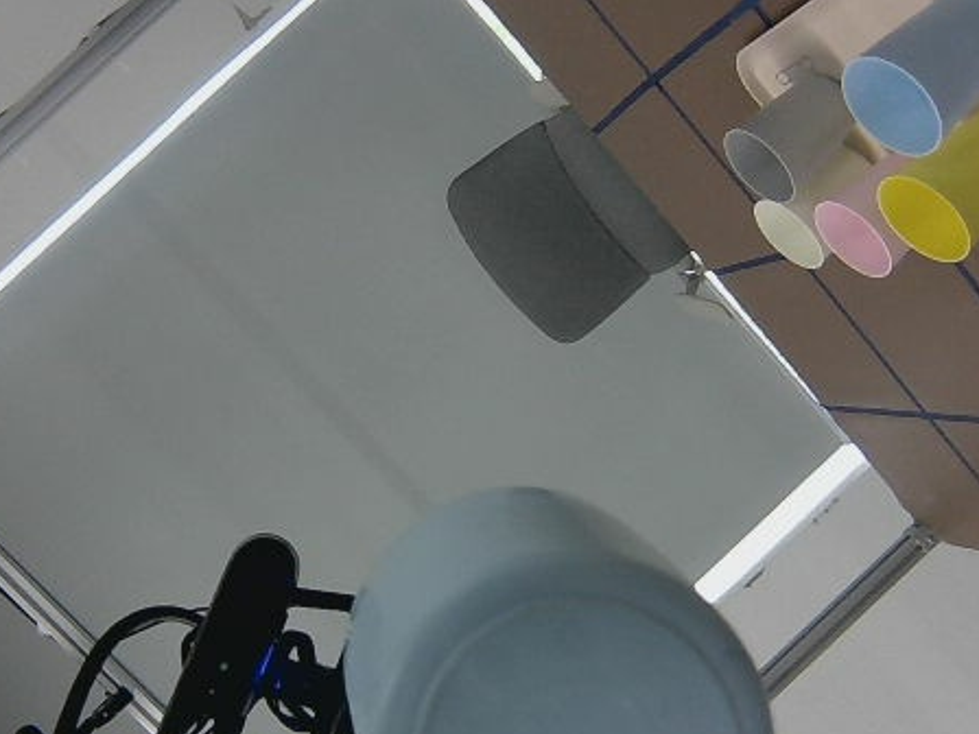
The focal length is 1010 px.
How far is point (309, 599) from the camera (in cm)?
36.3
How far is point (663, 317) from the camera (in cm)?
228.1
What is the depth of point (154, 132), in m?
2.080
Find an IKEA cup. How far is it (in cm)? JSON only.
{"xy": [783, 147], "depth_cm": 78.8}
